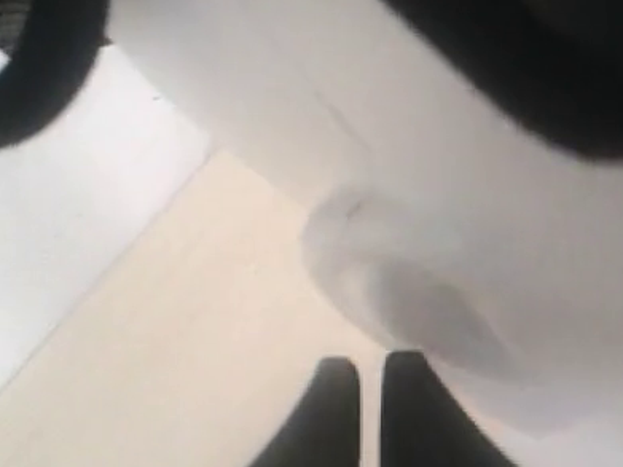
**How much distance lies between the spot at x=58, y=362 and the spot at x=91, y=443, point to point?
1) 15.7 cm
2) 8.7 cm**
2)

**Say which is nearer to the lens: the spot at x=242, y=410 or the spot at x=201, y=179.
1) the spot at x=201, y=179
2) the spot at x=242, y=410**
2)

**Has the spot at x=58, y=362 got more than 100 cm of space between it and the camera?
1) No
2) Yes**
1)

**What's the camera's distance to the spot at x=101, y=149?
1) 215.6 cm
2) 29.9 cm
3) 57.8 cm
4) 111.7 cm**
3)

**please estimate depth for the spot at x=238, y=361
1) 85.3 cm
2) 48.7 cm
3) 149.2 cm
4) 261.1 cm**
2)

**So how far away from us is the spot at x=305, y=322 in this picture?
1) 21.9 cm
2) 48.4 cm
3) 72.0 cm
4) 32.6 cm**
2)

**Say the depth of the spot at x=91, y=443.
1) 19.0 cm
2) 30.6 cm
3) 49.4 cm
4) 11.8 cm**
3)

